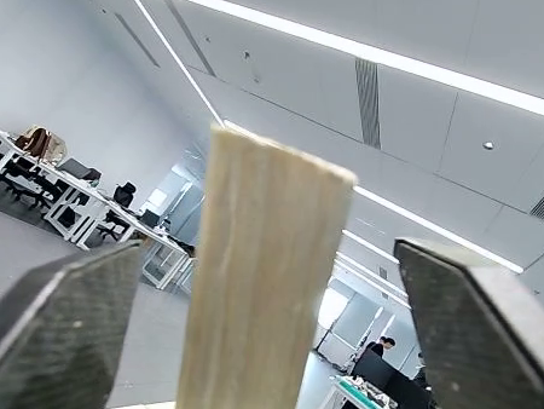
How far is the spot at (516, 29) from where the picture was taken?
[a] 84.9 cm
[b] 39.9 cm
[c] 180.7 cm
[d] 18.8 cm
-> [c]
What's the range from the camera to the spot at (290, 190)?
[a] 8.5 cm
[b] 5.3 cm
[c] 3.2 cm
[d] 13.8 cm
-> [a]
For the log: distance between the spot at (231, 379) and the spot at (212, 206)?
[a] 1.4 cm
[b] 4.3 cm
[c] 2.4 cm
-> [b]
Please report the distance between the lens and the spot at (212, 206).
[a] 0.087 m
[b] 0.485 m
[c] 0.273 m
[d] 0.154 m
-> [a]
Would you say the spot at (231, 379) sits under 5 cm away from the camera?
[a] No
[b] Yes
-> [a]
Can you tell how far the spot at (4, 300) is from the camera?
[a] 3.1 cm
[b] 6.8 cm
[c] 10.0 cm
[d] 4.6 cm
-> [b]
